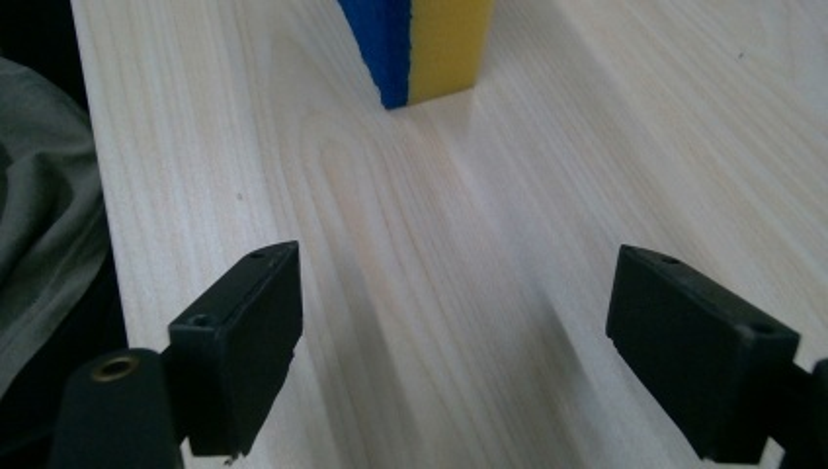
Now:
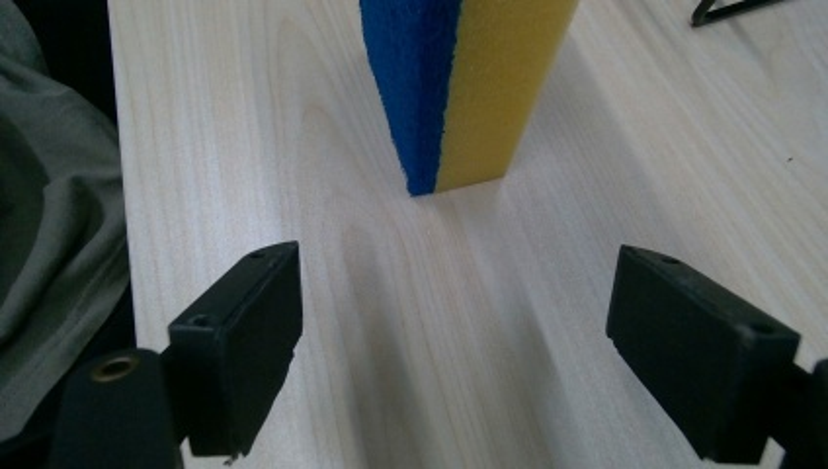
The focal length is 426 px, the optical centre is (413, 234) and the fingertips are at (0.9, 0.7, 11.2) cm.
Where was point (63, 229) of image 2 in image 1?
[30, 206]
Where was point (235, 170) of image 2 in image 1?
[207, 99]
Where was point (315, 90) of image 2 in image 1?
[282, 22]
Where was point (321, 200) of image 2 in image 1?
[296, 119]
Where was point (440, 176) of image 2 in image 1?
[411, 89]
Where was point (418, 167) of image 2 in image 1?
[390, 81]
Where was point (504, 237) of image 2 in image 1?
[482, 144]
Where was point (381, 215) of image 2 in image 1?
[357, 129]
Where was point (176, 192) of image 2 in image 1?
[149, 125]
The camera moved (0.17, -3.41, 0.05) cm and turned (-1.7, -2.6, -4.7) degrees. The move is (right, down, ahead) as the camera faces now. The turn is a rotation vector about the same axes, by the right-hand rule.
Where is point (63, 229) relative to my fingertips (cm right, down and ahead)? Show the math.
Same point in image 1: (30, 206)
Lens distortion: small
Corrected for the turn = (30, 206) rotated by (1.7, 2.6, 4.7) degrees = (66, 165)
Shift in y = 165 - 229 = -64 px
Pixels from centre = 165 - 234 = -69 px
Depth = (focal length * move down - pixels from centre * move ahead) / shift = (426 * (-3.41) - (-69) * 0.05) / (-64) = (-1452.66 - (-3.45)) / (-64) = -1449.21 / (-64) = 22.6 cm
Right of the camera ~ -18.8 cm
Down from the camera ~ -0.2 cm
From the fingertips = (right, down, depth) - fingertips = (-18.8, -0.2, 22.6) - (0.9, 0.7, 11.2) = (-19.7, -0.9, 11.4) cm
If I closed now, would that point be between the fingertips? no
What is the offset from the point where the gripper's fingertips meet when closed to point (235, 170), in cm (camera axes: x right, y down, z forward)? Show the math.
Same point in image 1: (207, 99)
Lens distortion: small
Corrected for the turn = (207, 99) rotated by (1.7, 2.6, 4.7) degrees = (240, 72)
Shift in y = 72 - 170 = -98 px
Pixels from centre = 72 - 234 = -162 px
Depth = (focal length * move down - pixels from centre * move ahead) / shift = (426 * (-3.41) - (-162) * 0.05) / (-98) = (-1452.66 - (-8.1)) / (-98) = -1444.56 / (-98) = 14.7 cm
Right of the camera = (x - centre x) * depth / focal length = (235 - 413) * 14.7 / 426 = -6.1 cm
Down from the camera = (y - centre y) * depth / focal length = (170 - 234) * 14.7 / 426 = -2.2 cm
From the fingertips = (right, down, depth) - fingertips = (-6.1, -2.2, 14.7) - (0.9, 0.7, 11.2) = (-7.0, -2.9, 3.5) cm
If I closed now, would that point be between the fingertips? no
